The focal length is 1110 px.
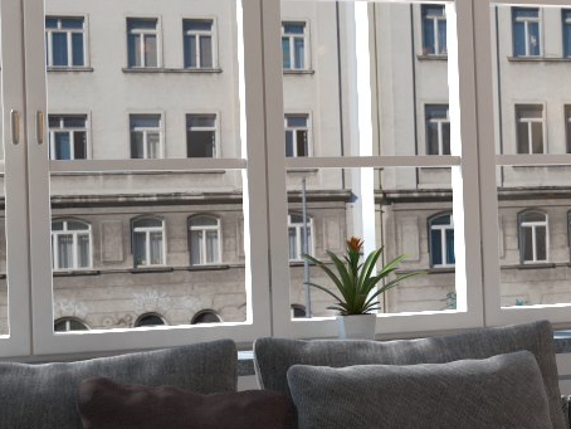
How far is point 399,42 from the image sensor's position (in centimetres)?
5431

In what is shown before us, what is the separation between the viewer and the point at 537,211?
171 ft

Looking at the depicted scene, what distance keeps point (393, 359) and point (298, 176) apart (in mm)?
54718

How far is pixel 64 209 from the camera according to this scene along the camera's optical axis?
194ft

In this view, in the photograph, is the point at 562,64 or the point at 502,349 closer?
the point at 502,349

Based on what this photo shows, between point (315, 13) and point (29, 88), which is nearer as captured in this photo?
point (29, 88)

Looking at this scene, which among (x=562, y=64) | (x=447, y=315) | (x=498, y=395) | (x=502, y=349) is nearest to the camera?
(x=498, y=395)

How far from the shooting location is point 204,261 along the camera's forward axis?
58.1 meters

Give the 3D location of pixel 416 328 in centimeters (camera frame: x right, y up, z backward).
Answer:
(41, -36, -349)

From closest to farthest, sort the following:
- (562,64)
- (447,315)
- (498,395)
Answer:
(498,395) → (447,315) → (562,64)

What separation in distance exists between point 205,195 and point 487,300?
5497 centimetres

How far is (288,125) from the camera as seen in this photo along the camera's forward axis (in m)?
57.7

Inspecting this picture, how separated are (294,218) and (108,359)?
54.7 meters

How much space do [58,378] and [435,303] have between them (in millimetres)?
51279

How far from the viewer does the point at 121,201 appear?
58.8 metres

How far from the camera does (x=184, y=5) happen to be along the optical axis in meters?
58.5

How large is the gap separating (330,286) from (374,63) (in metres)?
11.5

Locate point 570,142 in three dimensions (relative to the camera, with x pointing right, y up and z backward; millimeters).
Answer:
(13519, 3420, -51780)

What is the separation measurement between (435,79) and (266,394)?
2053 inches

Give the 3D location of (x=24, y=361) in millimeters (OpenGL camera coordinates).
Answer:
(-737, -420, -3292)

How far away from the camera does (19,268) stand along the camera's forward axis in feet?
10.8

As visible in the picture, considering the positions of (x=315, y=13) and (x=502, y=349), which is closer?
(x=502, y=349)

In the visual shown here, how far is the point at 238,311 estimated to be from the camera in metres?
57.6
